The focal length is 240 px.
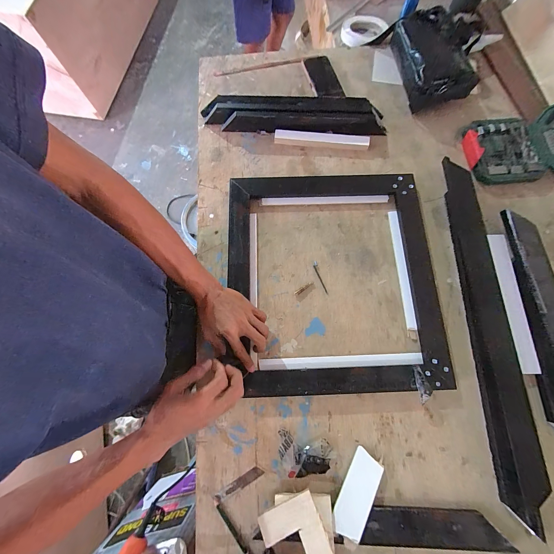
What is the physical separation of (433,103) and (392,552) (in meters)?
0.89

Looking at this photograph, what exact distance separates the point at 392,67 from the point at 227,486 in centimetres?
96.8

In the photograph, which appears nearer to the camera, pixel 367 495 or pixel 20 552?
pixel 20 552

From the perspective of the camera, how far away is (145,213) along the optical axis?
13.53 inches

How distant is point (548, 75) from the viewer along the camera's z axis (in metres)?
0.56

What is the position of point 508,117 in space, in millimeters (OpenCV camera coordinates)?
(529, -366, 544)

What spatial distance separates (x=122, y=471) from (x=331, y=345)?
366mm

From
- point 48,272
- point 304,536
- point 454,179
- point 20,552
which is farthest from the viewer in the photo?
point 454,179

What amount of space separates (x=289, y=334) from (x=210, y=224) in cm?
29.5

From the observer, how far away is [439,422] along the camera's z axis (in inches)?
16.92

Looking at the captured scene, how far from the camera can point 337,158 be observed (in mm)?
565

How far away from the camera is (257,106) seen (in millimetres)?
558

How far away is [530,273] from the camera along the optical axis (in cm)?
46.2

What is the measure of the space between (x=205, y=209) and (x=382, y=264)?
41.3 centimetres

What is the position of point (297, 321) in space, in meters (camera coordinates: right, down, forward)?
(0.041, 0.090, 0.482)

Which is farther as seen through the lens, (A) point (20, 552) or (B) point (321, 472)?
(B) point (321, 472)

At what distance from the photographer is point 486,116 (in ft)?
1.81

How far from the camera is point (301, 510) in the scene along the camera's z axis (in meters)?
0.37

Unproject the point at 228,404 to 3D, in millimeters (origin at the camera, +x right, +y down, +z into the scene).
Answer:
(-72, 189, 353)

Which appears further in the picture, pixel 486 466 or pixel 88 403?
pixel 486 466

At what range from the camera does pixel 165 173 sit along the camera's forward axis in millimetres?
1551

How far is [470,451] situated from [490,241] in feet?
1.34

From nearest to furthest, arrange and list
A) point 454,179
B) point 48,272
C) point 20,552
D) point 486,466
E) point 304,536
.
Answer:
point 48,272
point 20,552
point 304,536
point 486,466
point 454,179
